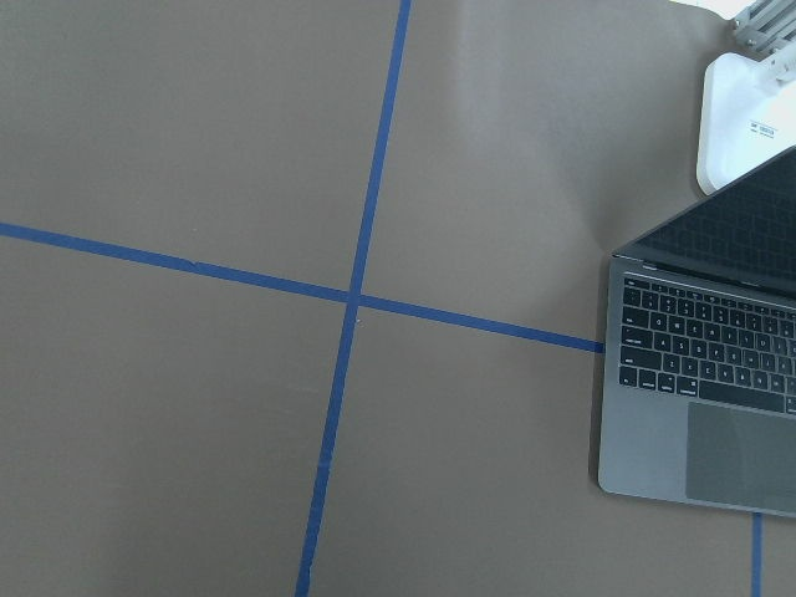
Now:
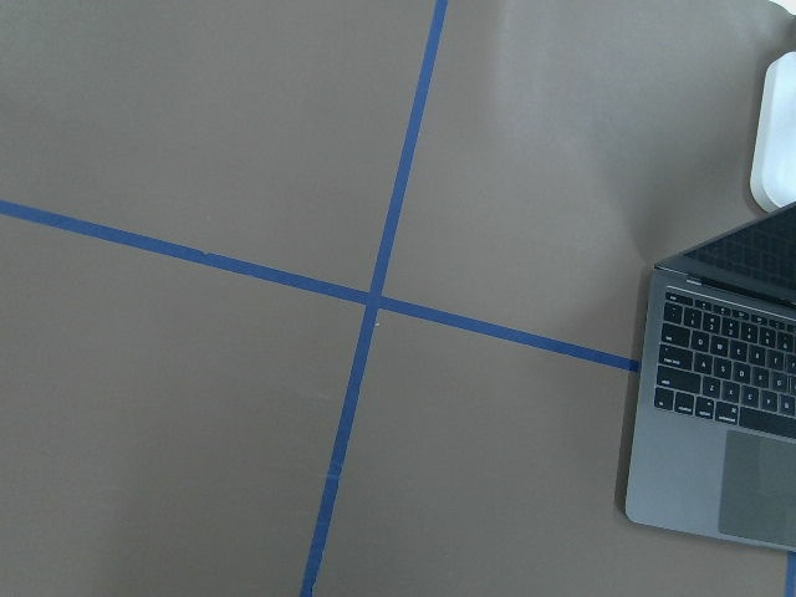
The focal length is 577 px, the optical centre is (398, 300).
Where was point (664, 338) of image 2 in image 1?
[625, 321]
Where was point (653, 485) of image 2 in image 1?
[623, 457]
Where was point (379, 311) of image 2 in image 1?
[360, 308]
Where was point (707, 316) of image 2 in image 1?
[663, 298]
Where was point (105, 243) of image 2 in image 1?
[98, 257]
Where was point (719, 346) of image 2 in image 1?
[676, 325]
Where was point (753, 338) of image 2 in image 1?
[707, 317]
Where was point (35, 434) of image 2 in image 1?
[40, 439]
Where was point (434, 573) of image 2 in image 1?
[424, 550]
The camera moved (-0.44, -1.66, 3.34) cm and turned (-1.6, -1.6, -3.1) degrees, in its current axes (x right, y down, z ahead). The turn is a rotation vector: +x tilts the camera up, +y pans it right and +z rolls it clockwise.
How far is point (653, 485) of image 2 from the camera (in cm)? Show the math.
In image 1: (623, 457)
Lens distortion: small
Without the rotation = (623, 457) rotated by (1.6, 1.6, 3.1) degrees = (632, 454)
Parallax in y = 454 − 485 = -31 px
Pixels from centre = 454 − 300 = 154 px
Depth = (focal length × move down − pixels from centre × move ahead) ÷ parallax = (577 × (-1.66) − 154 × 3.34) ÷ (-31) = (-957.82 − 514.36) ÷ (-31) = -1472.18 ÷ (-31) = 47.5 cm
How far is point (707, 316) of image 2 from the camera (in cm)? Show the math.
In image 1: (663, 298)
Lens distortion: small
Without the rotation = (663, 298) rotated by (1.6, 1.6, 3.1) degrees = (683, 297)
Parallax in x = 683 − 707 = -24 px
Pixels from centre = 683 − 398 = 285 px
Depth = (focal length × move right − pixels from centre × move ahead) ÷ parallax = (577 × (-0.44) − 285 × 3.34) ÷ (-24) = (-253.88 − 951.9) ÷ (-24) = -1205.78 ÷ (-24) = 50.2 cm
